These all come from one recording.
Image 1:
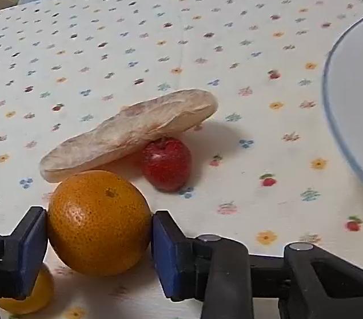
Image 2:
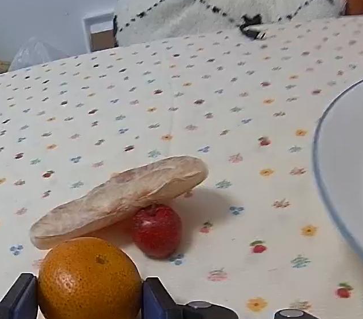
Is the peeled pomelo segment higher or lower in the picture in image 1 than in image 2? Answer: higher
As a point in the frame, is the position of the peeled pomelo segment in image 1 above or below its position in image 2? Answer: above
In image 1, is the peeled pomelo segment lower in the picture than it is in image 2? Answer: no
